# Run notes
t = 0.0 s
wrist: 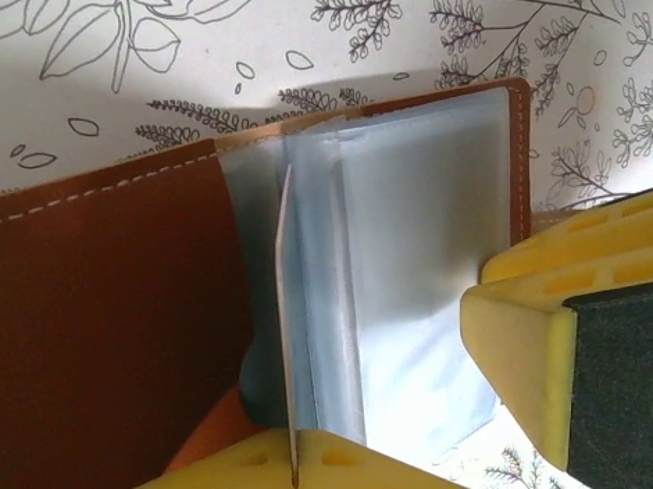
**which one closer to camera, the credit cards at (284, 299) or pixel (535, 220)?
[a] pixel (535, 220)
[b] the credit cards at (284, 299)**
b

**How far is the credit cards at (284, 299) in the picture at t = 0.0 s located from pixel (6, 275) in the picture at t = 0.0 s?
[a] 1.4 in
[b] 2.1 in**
b

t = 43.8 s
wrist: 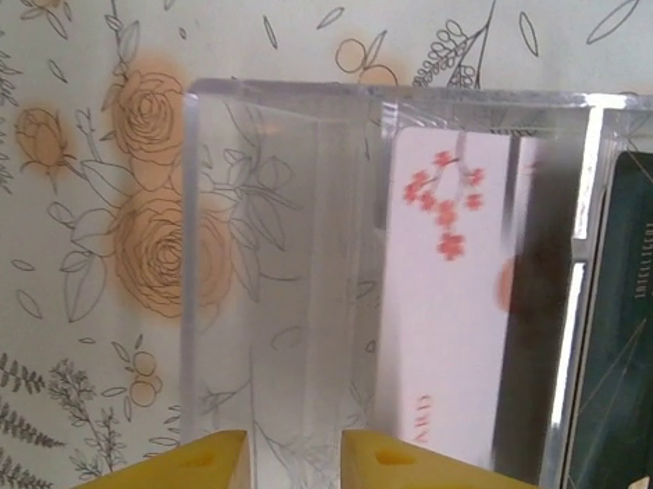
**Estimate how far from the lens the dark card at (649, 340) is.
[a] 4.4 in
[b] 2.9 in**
a

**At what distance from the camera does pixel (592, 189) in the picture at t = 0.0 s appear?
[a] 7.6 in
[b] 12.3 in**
a

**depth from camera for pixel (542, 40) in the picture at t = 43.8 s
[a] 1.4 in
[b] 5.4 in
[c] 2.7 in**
b

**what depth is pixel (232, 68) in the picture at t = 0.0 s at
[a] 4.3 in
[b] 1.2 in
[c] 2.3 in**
a

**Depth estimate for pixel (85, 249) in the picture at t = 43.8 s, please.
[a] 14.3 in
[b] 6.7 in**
b

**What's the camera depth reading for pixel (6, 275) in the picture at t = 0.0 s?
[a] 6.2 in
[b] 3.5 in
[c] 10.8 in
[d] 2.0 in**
b

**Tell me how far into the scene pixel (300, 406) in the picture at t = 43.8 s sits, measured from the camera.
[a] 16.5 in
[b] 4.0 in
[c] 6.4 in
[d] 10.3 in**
c

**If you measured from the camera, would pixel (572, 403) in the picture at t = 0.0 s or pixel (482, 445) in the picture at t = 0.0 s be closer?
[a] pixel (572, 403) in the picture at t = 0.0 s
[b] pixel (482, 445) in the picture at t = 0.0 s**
a

